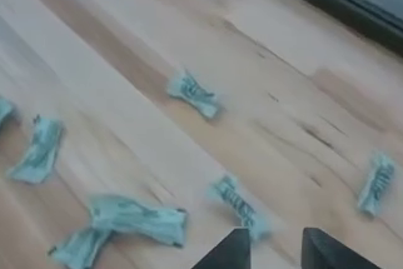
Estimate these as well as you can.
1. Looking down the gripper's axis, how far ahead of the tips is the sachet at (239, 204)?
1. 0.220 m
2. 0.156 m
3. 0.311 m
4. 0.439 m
2
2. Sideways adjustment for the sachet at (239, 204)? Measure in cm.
1.0 cm to the left
